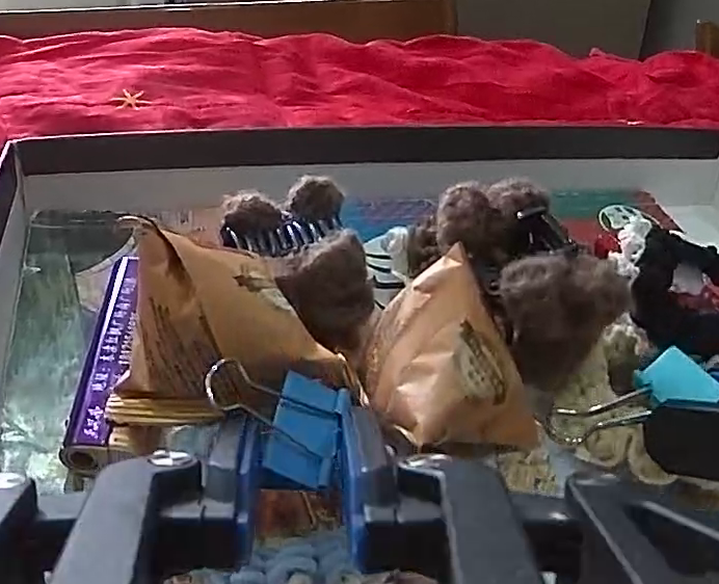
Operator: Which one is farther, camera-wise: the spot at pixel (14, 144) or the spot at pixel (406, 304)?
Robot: The spot at pixel (14, 144).
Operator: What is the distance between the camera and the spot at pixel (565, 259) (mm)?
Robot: 192mm.
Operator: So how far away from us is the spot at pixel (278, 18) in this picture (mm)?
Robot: 560mm.
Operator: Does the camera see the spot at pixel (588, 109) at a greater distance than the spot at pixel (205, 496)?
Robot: Yep.
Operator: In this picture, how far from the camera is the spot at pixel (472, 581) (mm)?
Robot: 75mm.
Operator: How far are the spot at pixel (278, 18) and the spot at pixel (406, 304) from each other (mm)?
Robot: 426mm.
